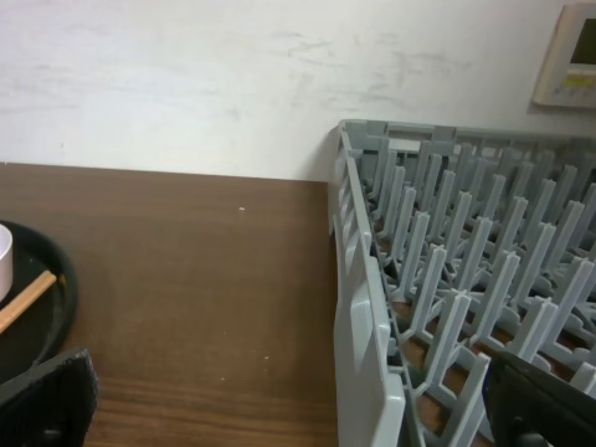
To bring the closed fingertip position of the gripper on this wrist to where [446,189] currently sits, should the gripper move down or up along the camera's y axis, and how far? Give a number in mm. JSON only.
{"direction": "up", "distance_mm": 79}

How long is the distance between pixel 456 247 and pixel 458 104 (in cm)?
24.4

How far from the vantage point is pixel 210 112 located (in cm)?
57.5

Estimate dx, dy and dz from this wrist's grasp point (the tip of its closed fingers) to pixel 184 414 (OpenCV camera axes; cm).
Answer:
(-7.4, 9.5, 17.5)

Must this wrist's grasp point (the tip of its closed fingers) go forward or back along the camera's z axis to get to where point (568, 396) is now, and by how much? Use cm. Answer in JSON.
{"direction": "back", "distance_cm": 2.3}

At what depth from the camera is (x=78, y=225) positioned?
46.9 cm

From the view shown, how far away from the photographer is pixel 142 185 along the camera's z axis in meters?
0.575

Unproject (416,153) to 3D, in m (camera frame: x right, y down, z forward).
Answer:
(0.173, -0.102, 0.594)

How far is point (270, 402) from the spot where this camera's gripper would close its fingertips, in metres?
0.209

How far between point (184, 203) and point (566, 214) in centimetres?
44.0

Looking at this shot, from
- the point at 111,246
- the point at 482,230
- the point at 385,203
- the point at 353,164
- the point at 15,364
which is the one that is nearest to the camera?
the point at 15,364

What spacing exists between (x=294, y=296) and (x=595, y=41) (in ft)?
1.683

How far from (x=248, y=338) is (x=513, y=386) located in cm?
27.2

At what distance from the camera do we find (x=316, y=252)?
45.4cm

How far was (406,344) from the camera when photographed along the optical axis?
33.6cm

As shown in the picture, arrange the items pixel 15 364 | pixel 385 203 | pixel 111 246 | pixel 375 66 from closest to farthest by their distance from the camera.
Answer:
pixel 15 364
pixel 111 246
pixel 385 203
pixel 375 66

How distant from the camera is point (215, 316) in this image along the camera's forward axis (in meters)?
0.354

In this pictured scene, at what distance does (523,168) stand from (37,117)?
2.261 feet

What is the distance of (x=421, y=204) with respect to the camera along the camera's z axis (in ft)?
1.868

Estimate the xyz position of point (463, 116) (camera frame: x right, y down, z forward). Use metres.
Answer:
(0.238, -0.154, 0.584)

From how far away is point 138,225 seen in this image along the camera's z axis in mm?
478

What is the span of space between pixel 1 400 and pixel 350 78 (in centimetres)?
55.5

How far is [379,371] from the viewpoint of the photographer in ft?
0.614

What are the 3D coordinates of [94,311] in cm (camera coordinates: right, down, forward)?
(-17.9, 7.7, 34.8)

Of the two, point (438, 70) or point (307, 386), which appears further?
point (438, 70)

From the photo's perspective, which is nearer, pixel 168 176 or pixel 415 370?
pixel 415 370
